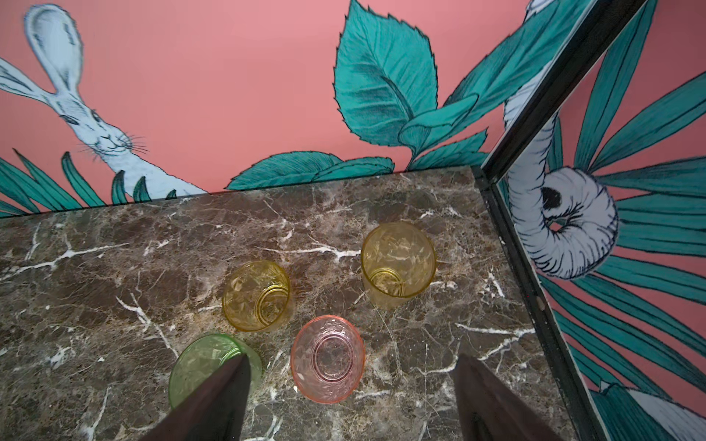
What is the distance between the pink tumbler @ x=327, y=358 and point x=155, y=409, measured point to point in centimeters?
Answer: 24.0 cm
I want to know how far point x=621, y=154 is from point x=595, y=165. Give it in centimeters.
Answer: 3.3 cm
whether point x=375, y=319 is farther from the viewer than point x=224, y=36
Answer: yep
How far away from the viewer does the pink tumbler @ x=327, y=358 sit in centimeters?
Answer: 35.7 cm
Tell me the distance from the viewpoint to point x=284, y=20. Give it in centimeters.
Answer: 27.8 cm
